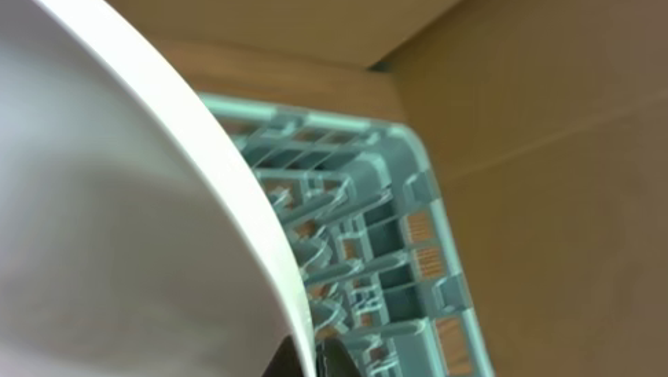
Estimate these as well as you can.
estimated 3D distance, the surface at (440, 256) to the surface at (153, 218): 31.0 cm
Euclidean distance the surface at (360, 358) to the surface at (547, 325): 24.7 cm
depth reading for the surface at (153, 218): 10.9 cm
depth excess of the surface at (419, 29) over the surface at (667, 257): 10.3 cm
